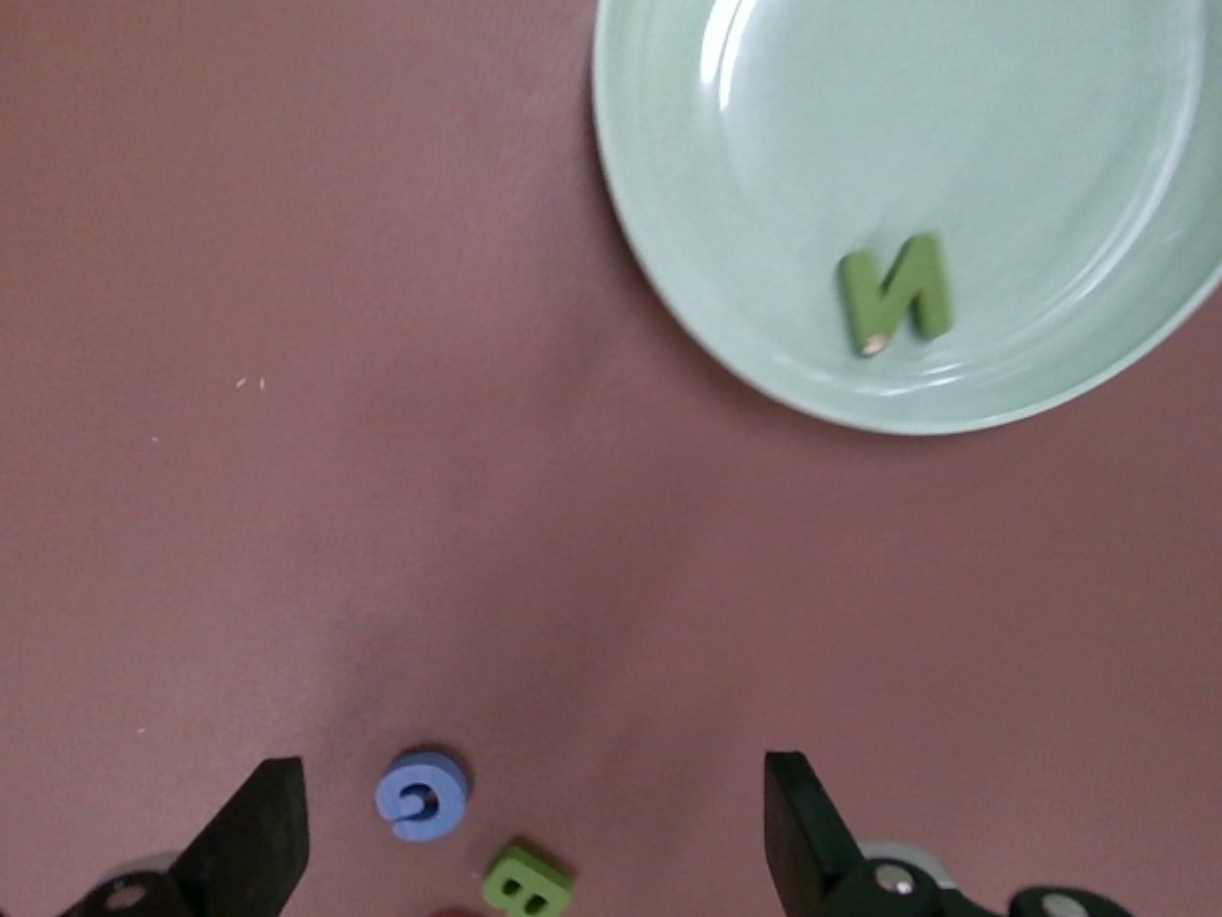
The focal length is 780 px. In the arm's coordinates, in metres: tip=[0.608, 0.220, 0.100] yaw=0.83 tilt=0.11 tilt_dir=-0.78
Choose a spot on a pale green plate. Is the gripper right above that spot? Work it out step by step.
Pale green plate: at (785, 135)
Going straight down, the gripper lands at: (553, 587)
Offset right in the picture ≈ 0.072 m
Offset up in the picture ≈ 0.145 m
Picture right, in the arm's axes = (cos(yaw), sin(yaw)) = (cos(0.83), sin(0.83)) = (0.675, 0.738)
Picture up, in the arm's axes = (-sin(yaw), cos(yaw)) = (-0.738, 0.675)
Move = offset right · picture right + offset up · picture up = 0.072 · (0.675, 0.738) + 0.145 · (-0.738, 0.675) = (-0.058, 0.151) m
New position = tip + move = (0.608, 0.220) + (-0.058, 0.151) = (0.550, 0.371) m
Length of the move = √((-0.058)² + 0.151²) = 0.162 m
Lined up (within 0.02 m)? 0.162 ≥ 0.02, so no
